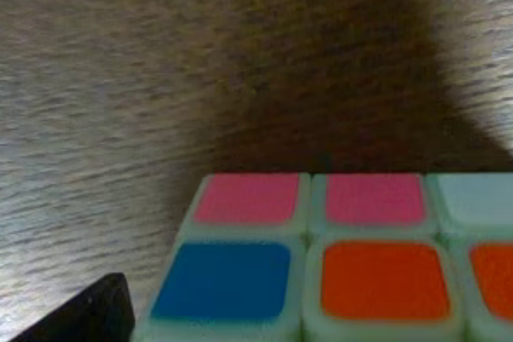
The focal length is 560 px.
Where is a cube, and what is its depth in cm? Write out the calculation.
Position in the image: (382, 285)
Endpoints: (304, 288), (454, 288)
Size in the image = 454 - 304 = 150 px
True size ≈ 1.8 cm
Distance from the camera = focal length · true size / size in the image = 560 · 1.8 / 150 = 6.7 cm
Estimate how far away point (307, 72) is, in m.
0.090
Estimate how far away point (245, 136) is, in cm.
9.5
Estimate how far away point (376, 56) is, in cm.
8.9
